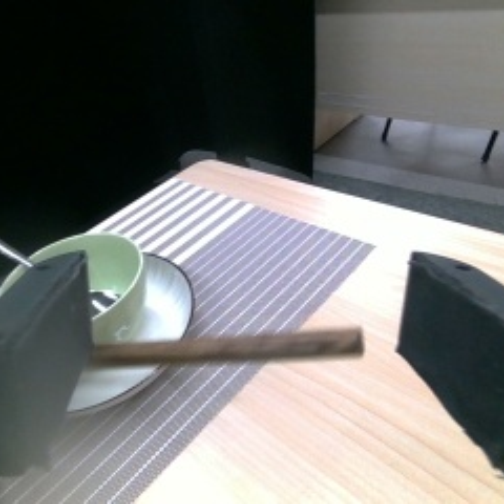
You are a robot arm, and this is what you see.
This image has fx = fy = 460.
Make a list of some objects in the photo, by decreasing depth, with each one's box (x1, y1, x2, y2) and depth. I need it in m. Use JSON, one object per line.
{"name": "white plate", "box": [67, 254, 193, 416], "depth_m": 0.409}
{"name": "green bowl", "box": [0, 233, 145, 344], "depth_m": 0.404}

